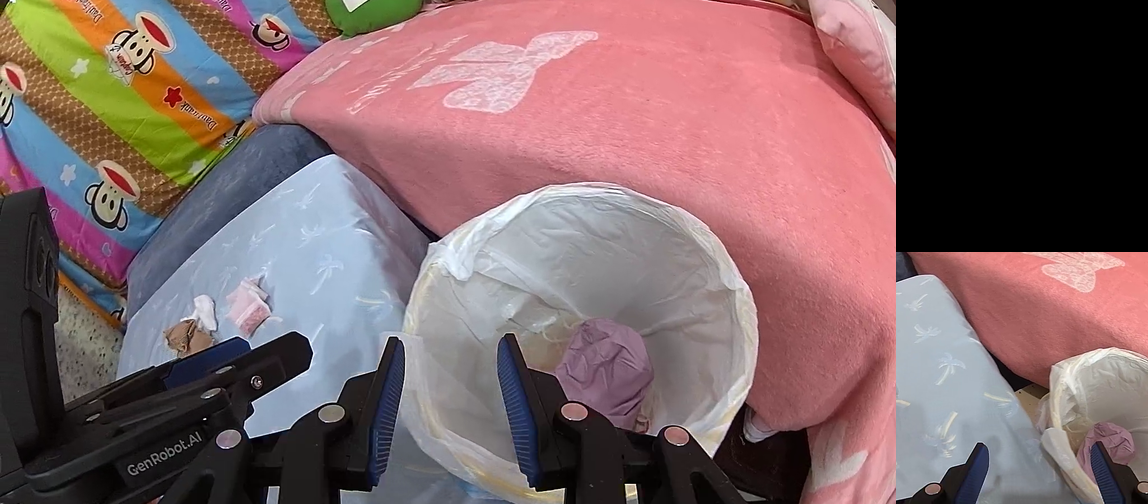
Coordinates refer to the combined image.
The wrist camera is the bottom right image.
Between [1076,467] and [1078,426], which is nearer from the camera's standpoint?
[1076,467]

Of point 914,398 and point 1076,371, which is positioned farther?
point 1076,371

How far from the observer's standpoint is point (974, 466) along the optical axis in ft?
0.316

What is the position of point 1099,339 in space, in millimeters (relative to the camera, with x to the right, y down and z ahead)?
(127, -65, 342)

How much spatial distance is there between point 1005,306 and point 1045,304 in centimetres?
9.8

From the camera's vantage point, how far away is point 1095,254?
478 mm

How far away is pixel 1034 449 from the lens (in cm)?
22.6

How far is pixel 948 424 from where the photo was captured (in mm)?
232

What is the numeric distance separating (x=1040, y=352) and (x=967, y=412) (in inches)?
8.90

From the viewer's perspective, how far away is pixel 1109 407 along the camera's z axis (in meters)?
0.395

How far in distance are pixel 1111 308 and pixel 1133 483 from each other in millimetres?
328

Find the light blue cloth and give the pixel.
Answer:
(901, 356)

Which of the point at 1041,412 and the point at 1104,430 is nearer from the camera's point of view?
the point at 1041,412

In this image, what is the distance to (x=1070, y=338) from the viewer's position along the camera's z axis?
1.224ft

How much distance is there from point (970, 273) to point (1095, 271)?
0.874ft

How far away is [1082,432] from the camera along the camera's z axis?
41.5 cm

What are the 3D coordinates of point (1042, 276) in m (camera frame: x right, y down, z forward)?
(0.033, -0.183, 0.362)

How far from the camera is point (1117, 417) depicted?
0.398m
